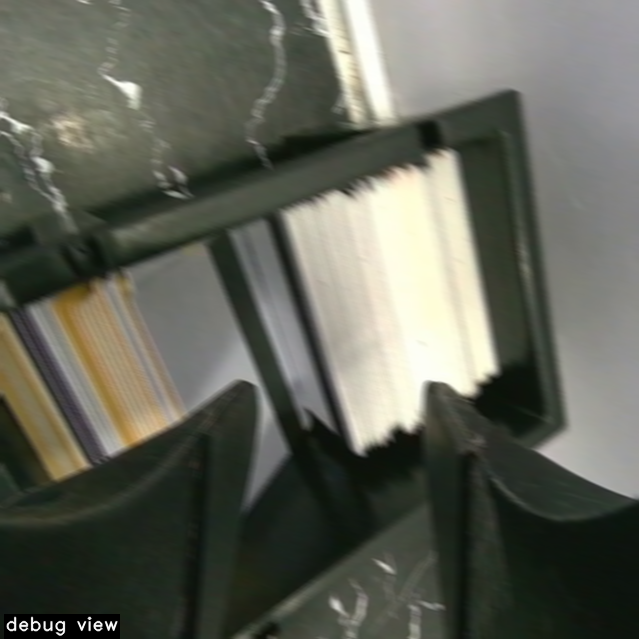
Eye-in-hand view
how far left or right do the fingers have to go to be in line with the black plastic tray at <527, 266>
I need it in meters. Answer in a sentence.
In the left-right direction, the black plastic tray at <527, 266> is displaced from the claw by 0.06 m right.

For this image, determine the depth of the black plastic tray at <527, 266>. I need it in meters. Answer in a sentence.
In camera coordinates, the black plastic tray at <527, 266> has a depth of 0.18 m.

